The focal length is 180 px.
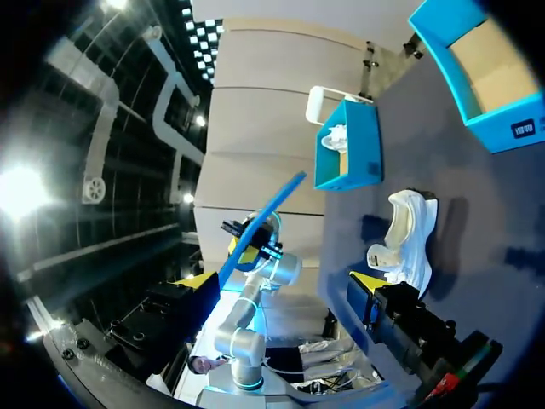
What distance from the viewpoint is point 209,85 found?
4.120 m

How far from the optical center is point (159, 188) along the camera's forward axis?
15.032ft

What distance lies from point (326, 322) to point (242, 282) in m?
1.458

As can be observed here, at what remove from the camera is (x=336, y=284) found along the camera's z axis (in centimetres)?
84.5

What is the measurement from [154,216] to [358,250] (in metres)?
5.730

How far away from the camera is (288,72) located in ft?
5.355

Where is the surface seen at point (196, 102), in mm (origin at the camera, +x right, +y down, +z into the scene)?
(-2736, -3328, 4376)

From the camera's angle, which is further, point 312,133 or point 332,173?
point 312,133

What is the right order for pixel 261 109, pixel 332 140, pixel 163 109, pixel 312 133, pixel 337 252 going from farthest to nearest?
pixel 163 109
pixel 312 133
pixel 261 109
pixel 337 252
pixel 332 140

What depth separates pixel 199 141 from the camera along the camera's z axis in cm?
514.0

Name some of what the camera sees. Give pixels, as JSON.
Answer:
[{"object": "shoe", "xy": [409, 231]}]

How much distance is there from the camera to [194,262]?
243.15 inches

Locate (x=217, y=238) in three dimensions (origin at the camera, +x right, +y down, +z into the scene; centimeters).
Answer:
(-76.5, 32.8, 194.9)

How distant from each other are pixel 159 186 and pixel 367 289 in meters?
5.999

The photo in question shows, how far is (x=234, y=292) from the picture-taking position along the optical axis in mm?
2052

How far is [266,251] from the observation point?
0.340 m

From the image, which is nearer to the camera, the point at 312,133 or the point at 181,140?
the point at 312,133

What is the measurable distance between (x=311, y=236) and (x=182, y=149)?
512.7 cm
